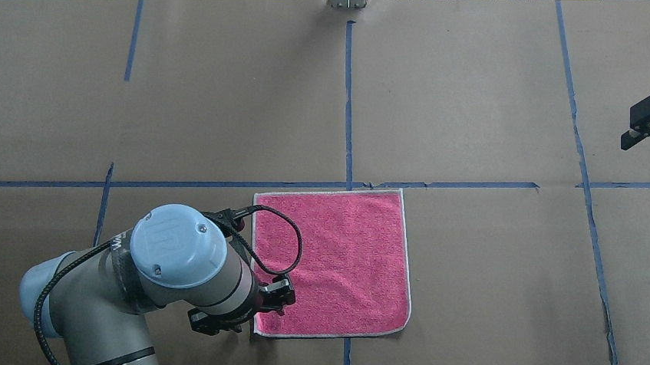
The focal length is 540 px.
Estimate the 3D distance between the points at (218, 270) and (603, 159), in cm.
70.5
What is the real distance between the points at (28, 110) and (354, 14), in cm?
61.1
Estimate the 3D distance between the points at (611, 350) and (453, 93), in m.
0.507
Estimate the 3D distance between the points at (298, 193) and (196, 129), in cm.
22.1
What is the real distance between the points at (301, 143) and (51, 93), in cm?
45.9
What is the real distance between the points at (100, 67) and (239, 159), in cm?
32.9
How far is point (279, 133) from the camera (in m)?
0.931
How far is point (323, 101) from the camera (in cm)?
95.7
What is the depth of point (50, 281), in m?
0.497
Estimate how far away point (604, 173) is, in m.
0.903
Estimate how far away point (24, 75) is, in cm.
97.5
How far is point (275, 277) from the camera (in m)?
0.710
